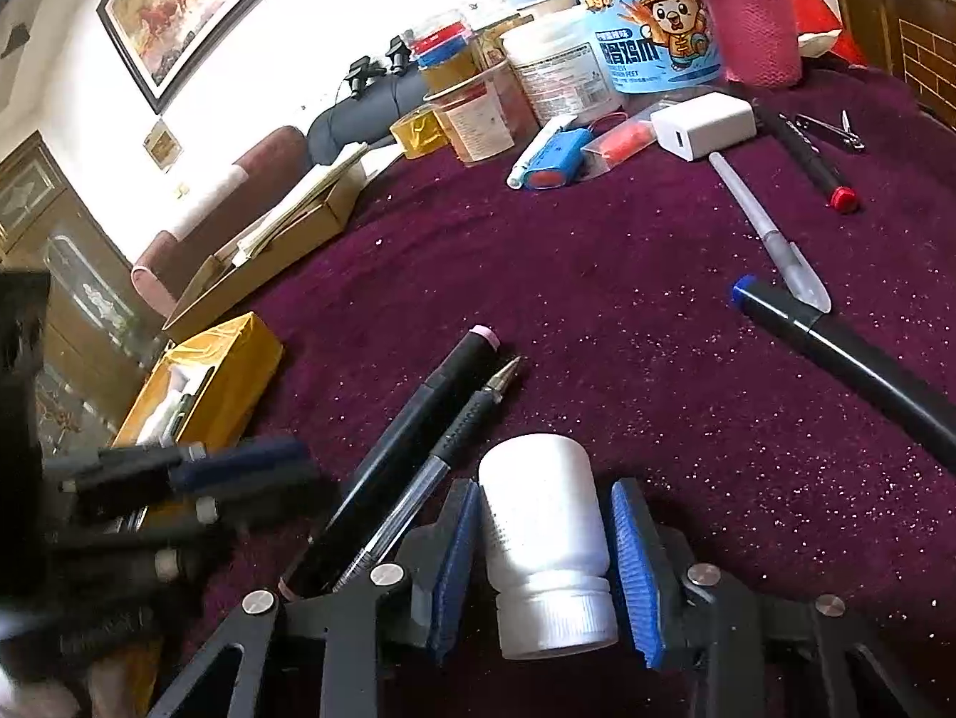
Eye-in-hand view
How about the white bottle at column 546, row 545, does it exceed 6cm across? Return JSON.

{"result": false}

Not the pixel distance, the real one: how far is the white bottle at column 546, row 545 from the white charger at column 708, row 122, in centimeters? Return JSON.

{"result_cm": 25.6}

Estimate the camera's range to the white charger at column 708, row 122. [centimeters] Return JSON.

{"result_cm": 22.3}

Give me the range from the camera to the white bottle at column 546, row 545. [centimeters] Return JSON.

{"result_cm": 10.0}

